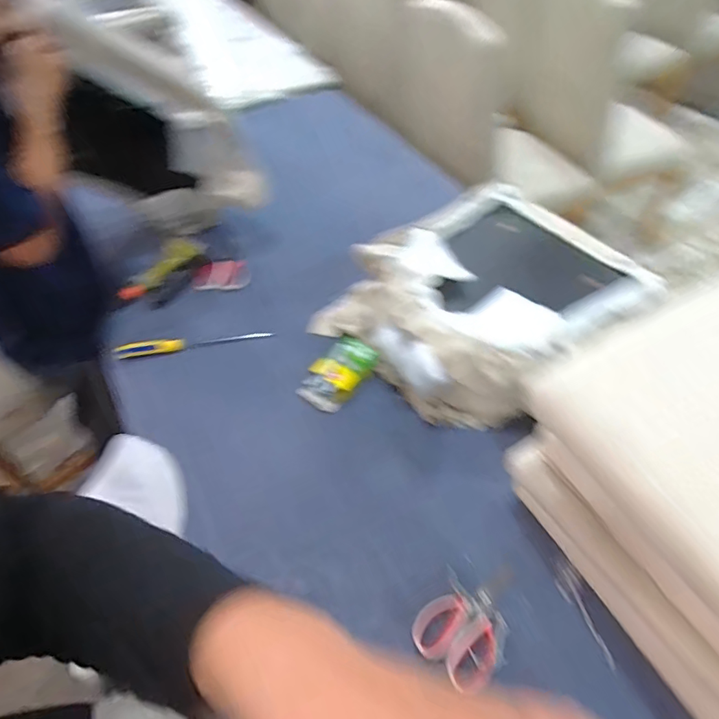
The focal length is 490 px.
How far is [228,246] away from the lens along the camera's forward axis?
1193 mm

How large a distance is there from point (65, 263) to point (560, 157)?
5.383 feet

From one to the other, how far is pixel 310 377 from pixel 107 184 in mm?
735

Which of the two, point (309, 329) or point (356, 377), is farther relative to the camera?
point (309, 329)

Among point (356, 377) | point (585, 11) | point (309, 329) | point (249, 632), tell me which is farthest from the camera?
point (585, 11)

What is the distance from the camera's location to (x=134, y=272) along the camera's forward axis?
3.837ft

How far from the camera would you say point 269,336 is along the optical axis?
103.1 centimetres

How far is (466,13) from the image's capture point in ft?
4.77

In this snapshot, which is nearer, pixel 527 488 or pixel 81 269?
pixel 527 488

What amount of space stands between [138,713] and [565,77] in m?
1.93

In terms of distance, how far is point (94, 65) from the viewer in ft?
2.94

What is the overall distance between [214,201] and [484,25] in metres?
1.02

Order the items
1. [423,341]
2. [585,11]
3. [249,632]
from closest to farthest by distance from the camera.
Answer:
[249,632], [423,341], [585,11]

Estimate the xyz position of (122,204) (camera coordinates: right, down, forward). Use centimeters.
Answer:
(-60.1, -39.3, 124.2)

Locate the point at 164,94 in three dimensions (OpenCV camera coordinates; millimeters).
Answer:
(-400, -543, 1005)

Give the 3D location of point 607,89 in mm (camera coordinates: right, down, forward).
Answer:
(840, -917, 1662)

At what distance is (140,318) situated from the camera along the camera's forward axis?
1.09 meters

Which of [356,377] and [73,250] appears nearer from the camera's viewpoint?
[356,377]

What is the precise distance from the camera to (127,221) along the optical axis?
1.28m

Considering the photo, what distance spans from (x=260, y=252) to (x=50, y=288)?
49.9cm

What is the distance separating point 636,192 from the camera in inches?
85.43

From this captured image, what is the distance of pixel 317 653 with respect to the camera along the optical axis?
0.23 meters

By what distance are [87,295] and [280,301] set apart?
47.9cm
